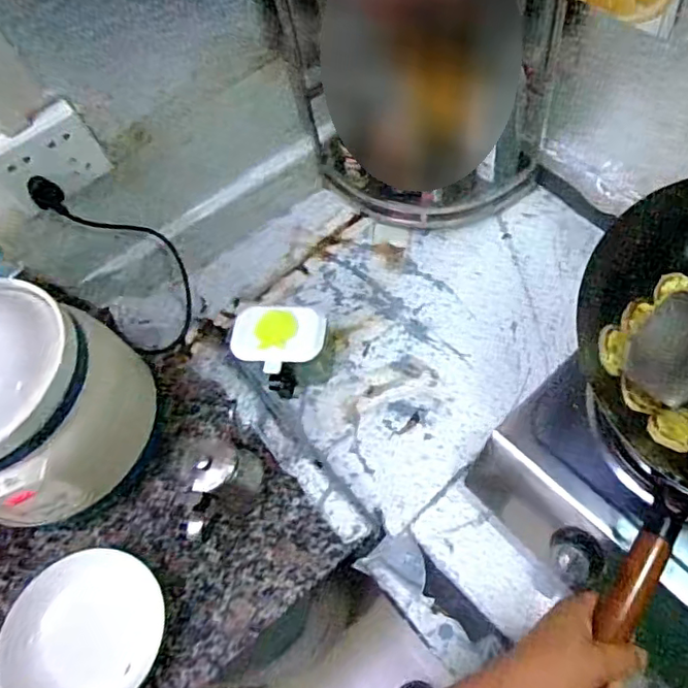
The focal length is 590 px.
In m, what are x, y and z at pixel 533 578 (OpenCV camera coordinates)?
(0.214, 0.260, 0.624)

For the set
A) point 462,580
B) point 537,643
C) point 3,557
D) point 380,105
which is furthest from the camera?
point 380,105

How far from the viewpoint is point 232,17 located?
0.737 meters

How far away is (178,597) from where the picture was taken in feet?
2.279

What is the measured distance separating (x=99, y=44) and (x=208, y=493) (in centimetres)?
47.9

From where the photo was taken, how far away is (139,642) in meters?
0.672

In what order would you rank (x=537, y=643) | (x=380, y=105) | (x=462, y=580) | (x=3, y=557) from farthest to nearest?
1. (x=380, y=105)
2. (x=3, y=557)
3. (x=462, y=580)
4. (x=537, y=643)

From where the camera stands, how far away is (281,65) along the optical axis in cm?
80.3

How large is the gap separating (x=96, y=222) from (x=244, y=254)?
0.637ft

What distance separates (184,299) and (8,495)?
334mm

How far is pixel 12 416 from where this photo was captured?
0.625 meters

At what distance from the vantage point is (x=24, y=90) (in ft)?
2.170

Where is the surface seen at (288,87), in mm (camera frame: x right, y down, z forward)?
(-64, -344, 826)

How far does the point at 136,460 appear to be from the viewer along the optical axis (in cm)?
76.9

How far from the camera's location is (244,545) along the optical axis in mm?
709

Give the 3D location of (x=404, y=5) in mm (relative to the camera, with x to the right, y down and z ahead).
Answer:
(83, -416, 735)

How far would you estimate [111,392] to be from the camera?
71.5 cm

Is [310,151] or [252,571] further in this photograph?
[310,151]

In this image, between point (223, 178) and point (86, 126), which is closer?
point (86, 126)

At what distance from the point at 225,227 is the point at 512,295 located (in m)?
0.421

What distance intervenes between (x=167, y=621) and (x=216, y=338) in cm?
35.8

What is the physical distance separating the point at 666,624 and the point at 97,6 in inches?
33.51
